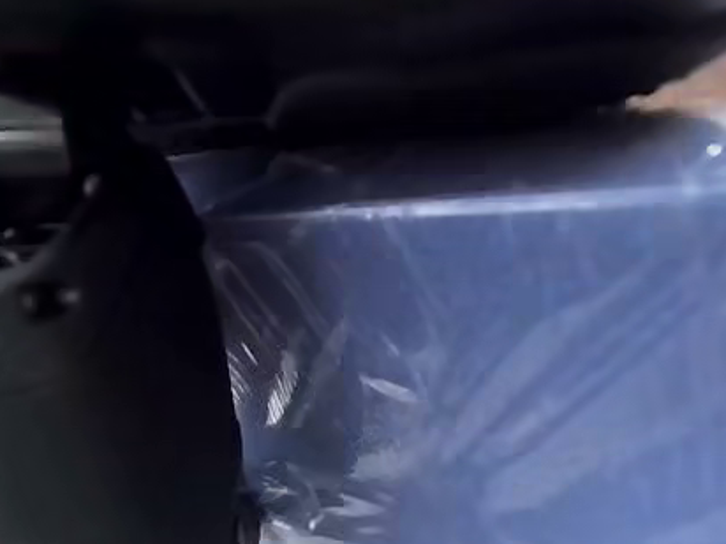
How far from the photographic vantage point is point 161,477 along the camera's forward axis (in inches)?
2.45

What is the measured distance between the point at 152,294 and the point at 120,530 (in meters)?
0.030

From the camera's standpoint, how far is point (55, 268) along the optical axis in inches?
1.89

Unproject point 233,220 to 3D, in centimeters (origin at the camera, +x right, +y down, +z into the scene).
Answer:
(-1.9, -0.7, 7.5)

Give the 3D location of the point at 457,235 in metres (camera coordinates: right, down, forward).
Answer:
(0.012, -0.004, 0.068)

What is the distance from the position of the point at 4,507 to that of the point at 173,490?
0.064 ft

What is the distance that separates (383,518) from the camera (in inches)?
3.89

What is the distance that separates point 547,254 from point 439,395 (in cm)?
2.7

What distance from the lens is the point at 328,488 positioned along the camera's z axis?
98 millimetres

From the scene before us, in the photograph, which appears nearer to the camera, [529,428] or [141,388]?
[141,388]

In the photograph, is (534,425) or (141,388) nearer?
(141,388)

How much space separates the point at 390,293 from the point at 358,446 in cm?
3.2

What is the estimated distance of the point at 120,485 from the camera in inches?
2.31

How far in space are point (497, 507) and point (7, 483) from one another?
73 mm

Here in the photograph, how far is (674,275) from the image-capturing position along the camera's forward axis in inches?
2.56

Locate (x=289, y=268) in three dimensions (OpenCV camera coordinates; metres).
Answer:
(-0.011, 0.000, 0.076)

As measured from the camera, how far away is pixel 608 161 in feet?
0.214

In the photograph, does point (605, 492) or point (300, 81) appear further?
point (605, 492)

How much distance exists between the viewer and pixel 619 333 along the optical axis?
0.069m

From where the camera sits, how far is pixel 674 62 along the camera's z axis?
6.2cm

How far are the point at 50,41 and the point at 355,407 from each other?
65mm
